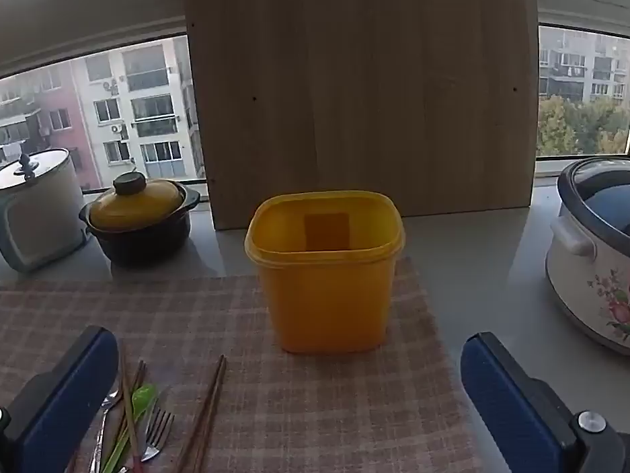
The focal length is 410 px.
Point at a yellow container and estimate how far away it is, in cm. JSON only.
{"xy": [315, 262], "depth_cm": 34.5}
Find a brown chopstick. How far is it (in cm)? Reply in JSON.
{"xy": [206, 399], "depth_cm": 38.0}
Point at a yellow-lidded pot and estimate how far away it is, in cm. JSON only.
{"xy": [139, 201], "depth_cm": 57.8}
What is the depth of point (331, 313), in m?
0.383
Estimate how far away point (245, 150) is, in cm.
62.5
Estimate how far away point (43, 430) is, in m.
0.065
